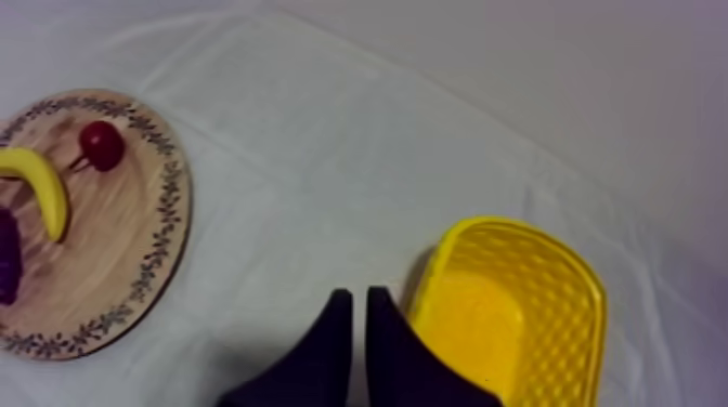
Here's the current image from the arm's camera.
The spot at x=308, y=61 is 0.0 centimeters above the table.
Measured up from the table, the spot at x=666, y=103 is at 15.8 centimeters.
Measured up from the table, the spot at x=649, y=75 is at 17.3 centimeters.
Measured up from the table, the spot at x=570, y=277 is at 7.5 centimeters.
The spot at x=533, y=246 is 7.9 centimeters above the table.
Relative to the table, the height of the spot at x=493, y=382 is 0.0 centimeters.
